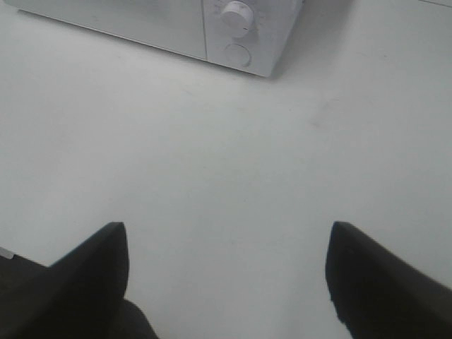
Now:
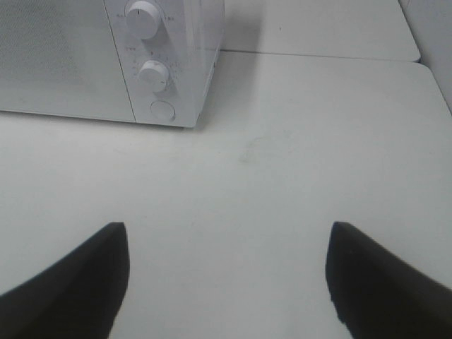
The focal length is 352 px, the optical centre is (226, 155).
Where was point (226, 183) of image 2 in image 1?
[292, 148]
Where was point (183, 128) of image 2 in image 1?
[256, 76]
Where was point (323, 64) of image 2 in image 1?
[432, 15]
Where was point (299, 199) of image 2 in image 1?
[367, 181]
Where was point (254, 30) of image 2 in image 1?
out of view
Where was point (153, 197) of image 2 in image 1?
[216, 149]
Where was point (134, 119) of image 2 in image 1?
[206, 58]
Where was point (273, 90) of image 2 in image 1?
[365, 41]
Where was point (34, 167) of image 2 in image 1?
[104, 94]
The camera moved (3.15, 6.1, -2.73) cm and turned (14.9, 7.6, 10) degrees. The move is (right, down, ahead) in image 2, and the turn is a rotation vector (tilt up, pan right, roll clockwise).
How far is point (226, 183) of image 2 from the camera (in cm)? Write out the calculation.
Same point in image 1: (292, 148)
Lens distortion: small
Without the rotation = (292, 148) rotated by (-14.9, -7.6, -10) degrees = (251, 233)
Parallax in y = 233 − 183 = 50 px
Pixels from centre = 233 − 155 = 78 px
Depth = (focal length × move down − pixels from centre × move ahead) ÷ parallax = (352 × 6.1 − 78 × (-2.73)) ÷ 50 = (2147.2 − (-212.94)) ÷ 50 = 2360.14 ÷ 50 = 47.2 cm
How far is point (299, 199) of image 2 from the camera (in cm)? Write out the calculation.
Same point in image 1: (367, 181)
Lens distortion: small
Without the rotation = (367, 181) rotated by (-14.9, -7.6, -10) degrees = (331, 252)
Parallax in y = 252 − 199 = 53 px
Pixels from centre = 252 − 155 = 97 px
Depth = (focal length × move down − pixels from centre × move ahead) ÷ parallax = (352 × 6.1 − 97 × (-2.73)) ÷ 53 = (2147.2 − (-264.81)) ÷ 53 = 2412.01 ÷ 53 = 45.5 cm
